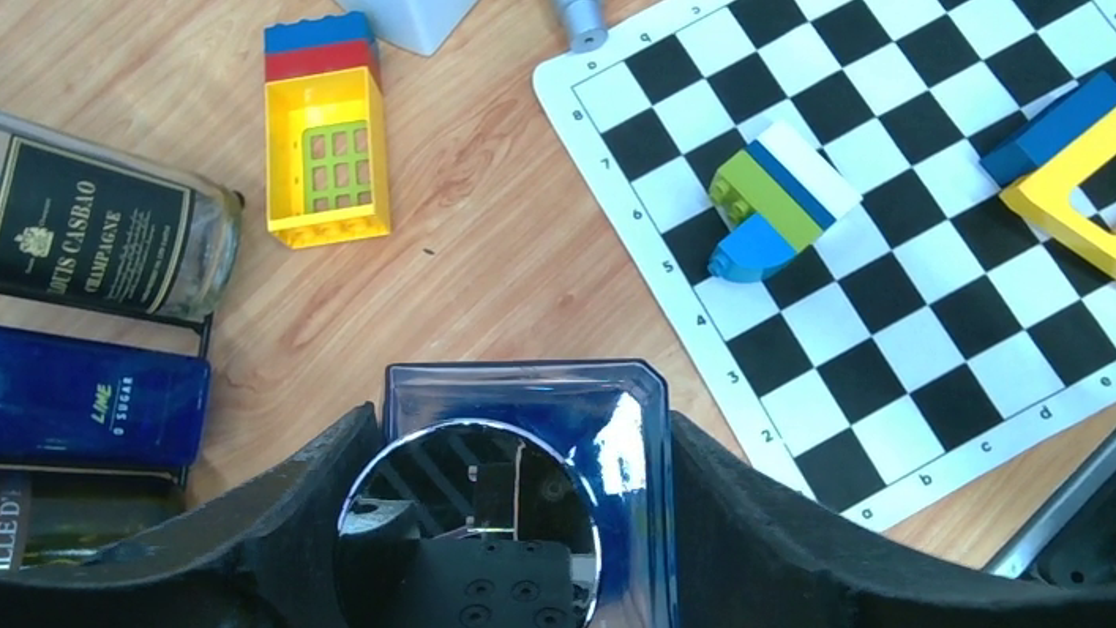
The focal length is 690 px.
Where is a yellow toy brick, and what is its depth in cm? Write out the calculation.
Position in the image: (324, 108)
Edge pixels: (320, 75), (329, 243)
Apparent span = √((329 - 320)² + (243 - 75)²) = 168 px
Actual span ≈ 10.4 cm
Distance = focal length · actual span / apparent span = 690 · 10.4 / 168 = 42.7 cm
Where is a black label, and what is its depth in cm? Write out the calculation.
Position in the image: (87, 231)
Edge pixels: (71, 298), (105, 165)
Apparent span = √((105 - 71)² + (298 - 165)²) = 137 px
Actual span ≈ 6.9 cm
Distance = focal length · actual span / apparent span = 690 · 6.9 / 137 = 34.8 cm
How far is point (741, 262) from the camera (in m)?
0.37
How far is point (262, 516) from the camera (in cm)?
8.7
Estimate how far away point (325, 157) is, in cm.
43.1
